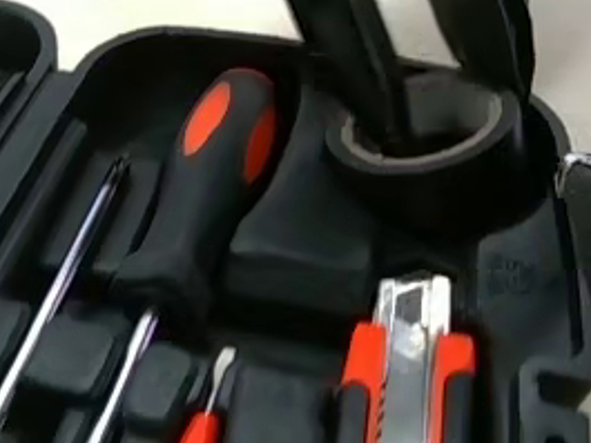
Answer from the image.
The surface at (177,375) is at a depth of 18.8 cm.
The surface at (90,435) is at a depth of 18.2 cm.
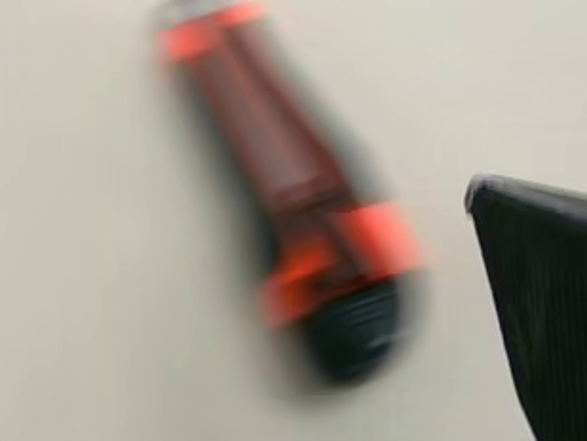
The surface at (285,115) is at a depth of 23.0 cm.
The surface at (563,232) is at a depth of 8.4 cm.
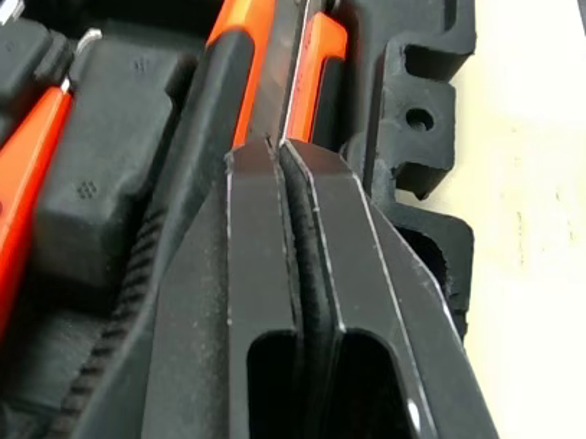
The tool case at pixel (418,49) is at a depth of 11.5 cm.
The surface at (249,256) is at a depth of 6.4 cm.
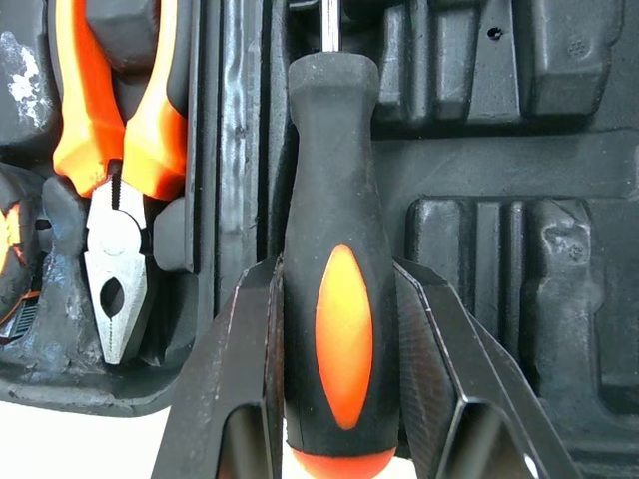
The held screwdriver at pixel (328,131) is at a depth of 8.7 cm.
The surface at (148,366) is at a depth of 13.2 cm.
